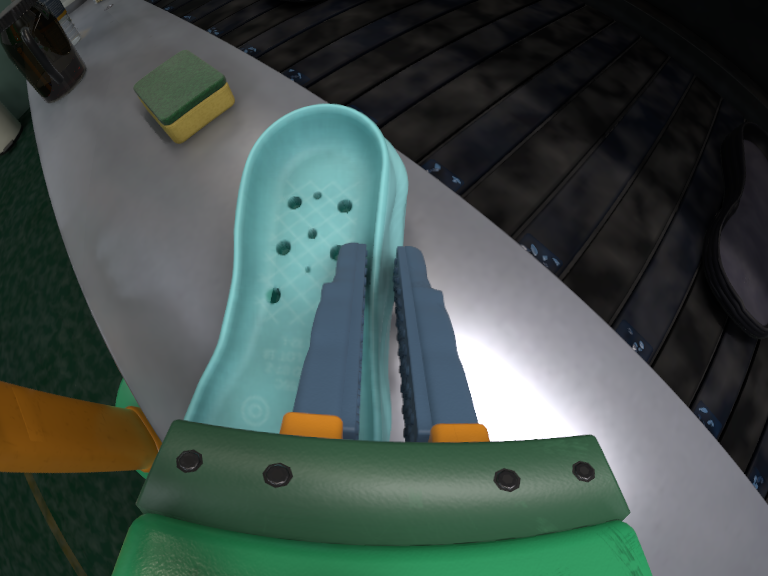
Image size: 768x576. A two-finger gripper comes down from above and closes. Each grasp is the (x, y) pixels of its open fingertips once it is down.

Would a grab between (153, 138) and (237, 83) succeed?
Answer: Yes

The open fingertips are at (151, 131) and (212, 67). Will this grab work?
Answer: Yes

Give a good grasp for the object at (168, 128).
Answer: [[147, 130], [227, 76]]

